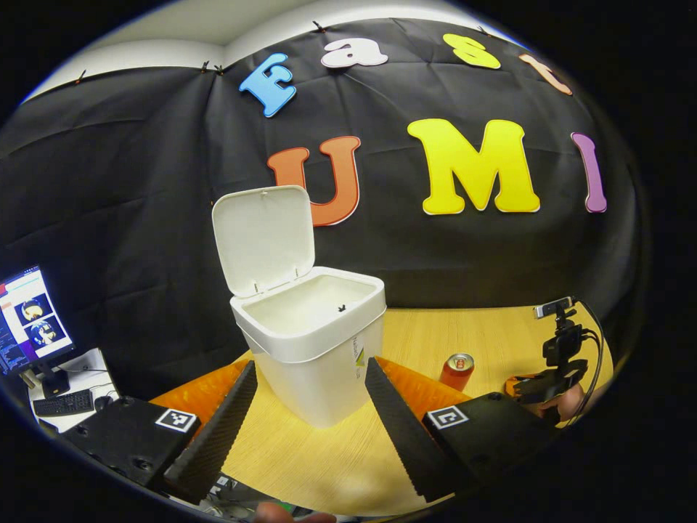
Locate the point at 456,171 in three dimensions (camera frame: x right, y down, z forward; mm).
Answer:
(280, -254, 502)

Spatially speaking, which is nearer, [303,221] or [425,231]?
[303,221]

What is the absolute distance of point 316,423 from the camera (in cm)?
31.1

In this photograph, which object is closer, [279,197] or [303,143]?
[279,197]

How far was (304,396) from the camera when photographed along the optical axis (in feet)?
0.893

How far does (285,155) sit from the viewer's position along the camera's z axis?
641 millimetres

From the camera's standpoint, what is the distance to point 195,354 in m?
0.755

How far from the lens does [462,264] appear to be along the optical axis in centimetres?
57.9

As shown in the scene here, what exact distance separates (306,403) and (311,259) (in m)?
0.302

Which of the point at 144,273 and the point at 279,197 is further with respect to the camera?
the point at 144,273

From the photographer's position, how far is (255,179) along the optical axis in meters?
0.687

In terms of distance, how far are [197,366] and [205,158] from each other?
3.267 ft

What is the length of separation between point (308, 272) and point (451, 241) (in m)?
0.379

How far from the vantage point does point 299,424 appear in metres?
0.330

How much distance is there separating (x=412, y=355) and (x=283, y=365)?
36.8 cm

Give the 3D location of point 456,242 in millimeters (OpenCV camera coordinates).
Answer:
(285, -58, 562)

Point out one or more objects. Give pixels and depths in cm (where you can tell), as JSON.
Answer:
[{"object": "orange-red pop can", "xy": [457, 370], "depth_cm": 32.2}, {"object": "white garbage bin", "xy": [316, 349], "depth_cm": 24.3}, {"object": "monitor", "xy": [20, 319]}]

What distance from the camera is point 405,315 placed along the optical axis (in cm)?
68.4
